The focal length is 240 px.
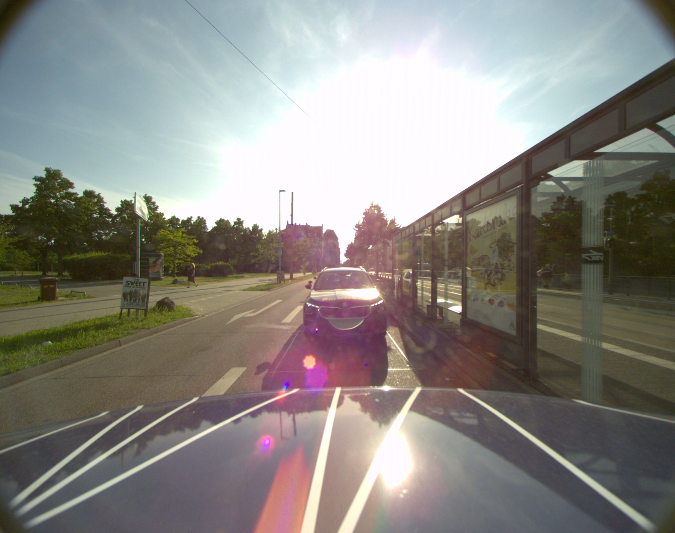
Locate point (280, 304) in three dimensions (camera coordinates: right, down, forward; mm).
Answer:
(-2707, 1628, 11050)

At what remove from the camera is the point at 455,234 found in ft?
26.1

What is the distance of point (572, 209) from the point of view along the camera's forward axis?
13.4 ft

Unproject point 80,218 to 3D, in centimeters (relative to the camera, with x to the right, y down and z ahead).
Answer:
(-3329, -653, 3051)

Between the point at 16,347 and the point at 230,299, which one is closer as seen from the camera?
the point at 16,347

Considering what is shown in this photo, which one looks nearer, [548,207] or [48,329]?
[548,207]

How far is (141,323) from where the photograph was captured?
6458mm

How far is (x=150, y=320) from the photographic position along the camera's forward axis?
6.81 metres

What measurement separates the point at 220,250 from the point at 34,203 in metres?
27.8

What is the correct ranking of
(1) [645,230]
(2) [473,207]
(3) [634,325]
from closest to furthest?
(2) [473,207] < (3) [634,325] < (1) [645,230]

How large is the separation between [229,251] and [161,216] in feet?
45.8

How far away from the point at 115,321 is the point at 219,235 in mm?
48637

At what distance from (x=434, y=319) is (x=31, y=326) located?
33.8 ft

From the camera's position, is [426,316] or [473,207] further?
[426,316]

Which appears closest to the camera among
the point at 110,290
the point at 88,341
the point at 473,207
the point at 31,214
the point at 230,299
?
the point at 473,207

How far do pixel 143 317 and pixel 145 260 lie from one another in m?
19.0

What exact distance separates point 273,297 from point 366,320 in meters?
10.0

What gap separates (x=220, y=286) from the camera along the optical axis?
60.5 feet

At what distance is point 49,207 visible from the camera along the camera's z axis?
31222 millimetres

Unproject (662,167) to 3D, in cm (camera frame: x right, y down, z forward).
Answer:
(354, -111, 259)

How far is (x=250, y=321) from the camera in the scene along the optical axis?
7.54 m

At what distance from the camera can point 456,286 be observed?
2144 centimetres

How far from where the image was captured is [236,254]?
52.0m
